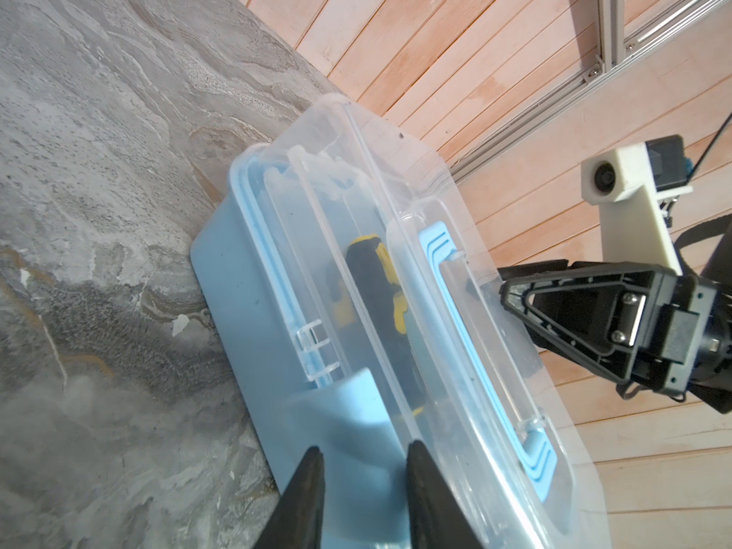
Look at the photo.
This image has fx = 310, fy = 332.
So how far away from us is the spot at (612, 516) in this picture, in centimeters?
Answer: Roughly 56.1 cm.
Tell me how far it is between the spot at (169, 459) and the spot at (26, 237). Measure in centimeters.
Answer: The distance is about 11.3 cm.
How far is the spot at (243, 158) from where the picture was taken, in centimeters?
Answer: It's roughly 14.9 cm from the lens.
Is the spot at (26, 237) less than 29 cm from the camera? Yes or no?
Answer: Yes.
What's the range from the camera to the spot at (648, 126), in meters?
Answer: Approximately 0.603 m.
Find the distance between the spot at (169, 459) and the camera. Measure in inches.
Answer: It's 5.6 in away.
